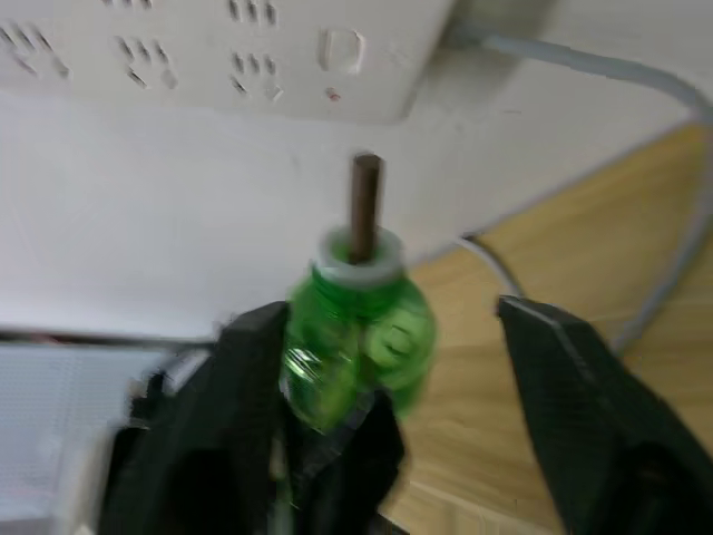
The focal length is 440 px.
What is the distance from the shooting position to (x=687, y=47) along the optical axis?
0.200m

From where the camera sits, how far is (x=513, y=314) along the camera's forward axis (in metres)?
0.099

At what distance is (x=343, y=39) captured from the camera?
6.10 inches

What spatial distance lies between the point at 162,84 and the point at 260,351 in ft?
0.478

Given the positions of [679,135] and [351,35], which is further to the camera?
[679,135]

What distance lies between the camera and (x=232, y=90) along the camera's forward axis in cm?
17.8

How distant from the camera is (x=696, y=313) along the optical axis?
23.0cm

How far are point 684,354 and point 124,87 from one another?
30.5 centimetres

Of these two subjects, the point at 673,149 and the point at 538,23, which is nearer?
the point at 538,23

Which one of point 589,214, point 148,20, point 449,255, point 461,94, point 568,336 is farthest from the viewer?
point 449,255

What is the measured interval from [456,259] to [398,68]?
0.305 m

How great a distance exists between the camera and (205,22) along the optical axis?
0.148 metres

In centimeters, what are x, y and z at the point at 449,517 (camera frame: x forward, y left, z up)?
(41.6, -8.8, -24.0)

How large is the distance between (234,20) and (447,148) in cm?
17.6

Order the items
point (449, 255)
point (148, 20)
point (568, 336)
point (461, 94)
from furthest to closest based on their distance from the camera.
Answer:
1. point (449, 255)
2. point (461, 94)
3. point (148, 20)
4. point (568, 336)

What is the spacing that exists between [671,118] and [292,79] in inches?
9.02

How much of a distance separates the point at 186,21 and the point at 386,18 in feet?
0.226

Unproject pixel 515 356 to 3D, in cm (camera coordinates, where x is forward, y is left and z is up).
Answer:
(9.8, -3.5, -2.0)

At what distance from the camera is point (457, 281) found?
445 millimetres

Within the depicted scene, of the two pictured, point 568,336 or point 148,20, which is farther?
point 148,20

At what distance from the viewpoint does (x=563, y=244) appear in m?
0.324

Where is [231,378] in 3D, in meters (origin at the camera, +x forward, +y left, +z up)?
(0.070, 0.020, -0.018)

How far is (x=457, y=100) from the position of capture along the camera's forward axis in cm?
23.8
